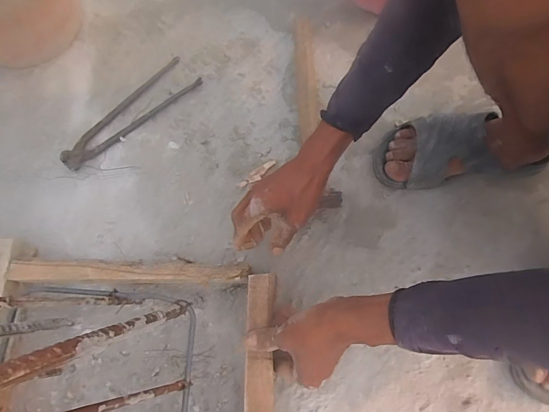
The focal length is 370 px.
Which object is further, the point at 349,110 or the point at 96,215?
the point at 96,215

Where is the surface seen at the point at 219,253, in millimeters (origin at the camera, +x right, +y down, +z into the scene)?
(-80, 71, 537)

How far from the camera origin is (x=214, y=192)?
571mm

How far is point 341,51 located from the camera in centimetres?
62.8

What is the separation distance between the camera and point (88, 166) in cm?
56.7

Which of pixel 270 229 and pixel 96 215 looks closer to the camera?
pixel 270 229

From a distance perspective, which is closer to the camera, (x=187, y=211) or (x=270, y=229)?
(x=270, y=229)

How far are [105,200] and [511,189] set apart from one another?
63.5cm

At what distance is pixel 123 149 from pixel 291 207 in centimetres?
30.1

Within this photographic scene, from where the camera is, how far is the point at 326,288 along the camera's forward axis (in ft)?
1.732

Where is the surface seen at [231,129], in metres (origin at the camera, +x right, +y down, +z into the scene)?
(-0.070, -0.126, 0.603)

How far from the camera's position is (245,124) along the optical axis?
607 mm

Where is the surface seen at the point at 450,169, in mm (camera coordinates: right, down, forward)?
(261, -54, 538)

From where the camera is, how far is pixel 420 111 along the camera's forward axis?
0.617 metres

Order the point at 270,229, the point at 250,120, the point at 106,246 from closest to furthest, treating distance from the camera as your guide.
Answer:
the point at 270,229 < the point at 106,246 < the point at 250,120

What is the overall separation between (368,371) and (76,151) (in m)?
0.540

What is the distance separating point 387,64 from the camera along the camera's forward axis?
0.395 metres

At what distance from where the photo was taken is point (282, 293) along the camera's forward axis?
52.1 centimetres

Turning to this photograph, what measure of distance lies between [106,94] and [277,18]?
0.329 meters

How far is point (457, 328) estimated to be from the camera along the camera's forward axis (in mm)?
315

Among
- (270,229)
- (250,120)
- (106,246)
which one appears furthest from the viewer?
(250,120)

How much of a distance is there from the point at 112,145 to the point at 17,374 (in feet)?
1.455

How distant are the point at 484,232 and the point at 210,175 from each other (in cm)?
43.3
